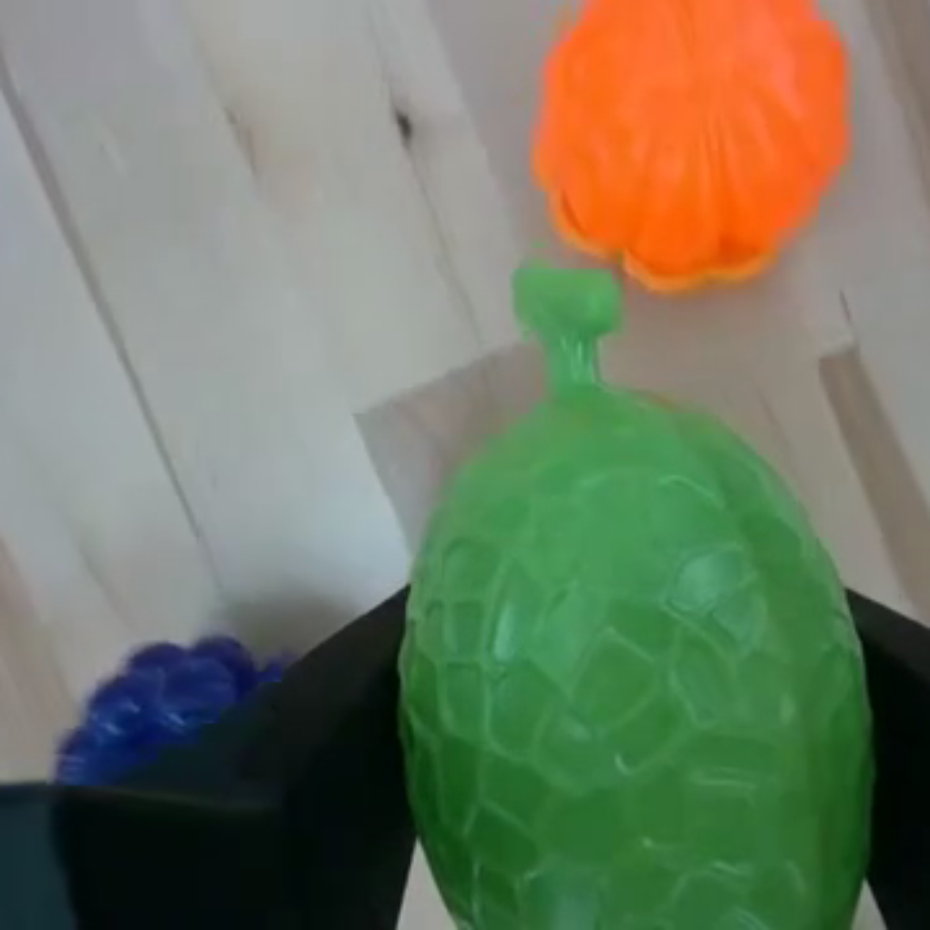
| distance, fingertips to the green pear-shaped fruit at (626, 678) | 4.0 cm |
